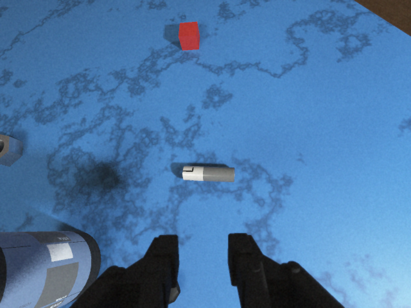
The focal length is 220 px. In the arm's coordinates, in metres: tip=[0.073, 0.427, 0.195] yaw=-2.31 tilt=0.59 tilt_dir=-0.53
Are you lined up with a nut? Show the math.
Nut: pixel (9, 150)
Where the gripper would land: (217, 239)
Offset right in the picture: about -0.228 m
Offset up in the picture: about 0.097 m
Picture right, in the arm's axes = (cos(yaw), sin(yaw)) = (cos(-2.31), sin(-2.31)) = (-0.674, -0.739)
Picture up, in the arm's axes = (-sin(yaw), cos(yaw)) = (0.739, -0.674)
Move = offset right * picture right + offset up * picture up = -0.228 * (-0.674, -0.739) + 0.097 * (0.739, -0.674) = (0.225, 0.103) m
New position = tip + move = (0.073, 0.427) + (0.225, 0.103) = (0.298, 0.530) m
Length of the move = sqrt(0.225^2 + 0.103^2) = 0.247 m
Lined up (within 0.02 m)? 0.247 >= 0.02, so no
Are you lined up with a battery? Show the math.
Battery: pixel (208, 174)
Where the gripper would land: (217, 239)
Offset right in the picture: about -0.005 m
Offset up in the picture: about 0.059 m
Picture right, in the arm's axes = (cos(yaw), sin(yaw)) = (cos(-2.31), sin(-2.31)) = (-0.674, -0.739)
Picture up, in the arm's axes = (-sin(yaw), cos(yaw)) = (0.739, -0.674)
Move = offset right * picture right + offset up * picture up = -0.005 * (-0.674, -0.739) + 0.059 * (0.739, -0.674) = (0.047, -0.036) m
New position = tip + move = (0.073, 0.427) + (0.047, -0.036) = (0.120, 0.391) m
Length of the move = sqrt(0.047^2 + (-0.036)^2) = 0.059 m
Lined up (within 0.02 m)? 0.059 >= 0.02, so no
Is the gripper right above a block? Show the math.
Block: pixel (189, 36)
Where the gripper would land: (217, 239)
Offset right in the picture: about -0.023 m
Offset up in the picture: about 0.225 m
Picture right, in the arm's axes = (cos(yaw), sin(yaw)) = (cos(-2.31), sin(-2.31)) = (-0.674, -0.739)
Picture up, in the arm's axes = (-sin(yaw), cos(yaw)) = (0.739, -0.674)
Move = offset right * picture right + offset up * picture up = -0.023 * (-0.674, -0.739) + 0.225 * (0.739, -0.674) = (0.182, -0.135) m
New position = tip + move = (0.073, 0.427) + (0.182, -0.135) = (0.255, 0.292) m
Length of the move = sqrt(0.182^2 + (-0.135)^2) = 0.227 m
Lined up (within 0.02 m)? 0.227 >= 0.02, so no
